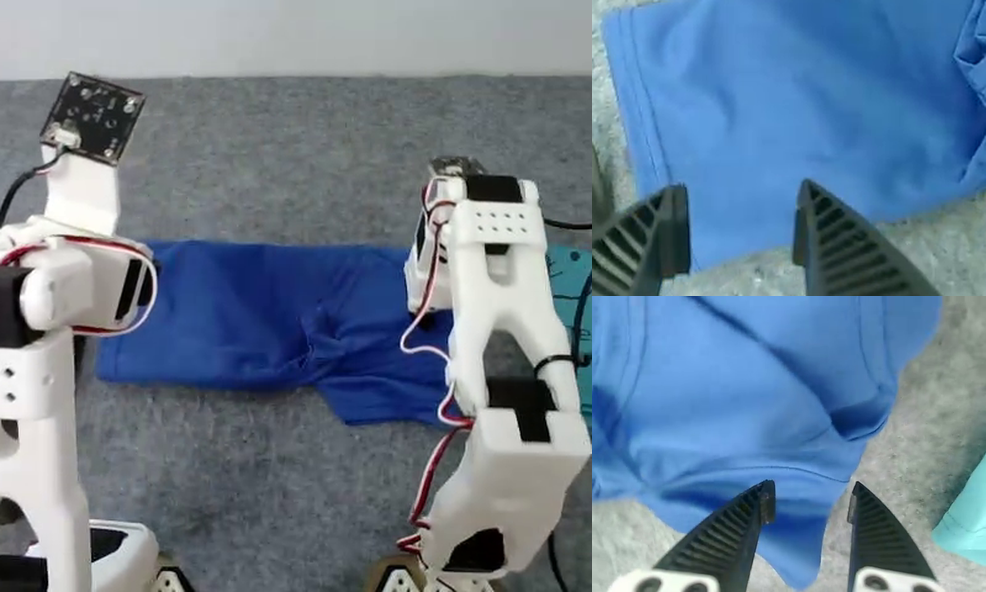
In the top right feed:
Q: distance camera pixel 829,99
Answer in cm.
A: 30.2 cm.
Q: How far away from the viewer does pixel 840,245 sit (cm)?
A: 11.2 cm.
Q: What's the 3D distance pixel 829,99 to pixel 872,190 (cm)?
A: 5.1 cm.
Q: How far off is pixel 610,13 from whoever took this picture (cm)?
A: 31.8 cm.
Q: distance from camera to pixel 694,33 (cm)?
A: 30.6 cm.
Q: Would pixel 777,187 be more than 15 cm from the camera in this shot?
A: Yes.
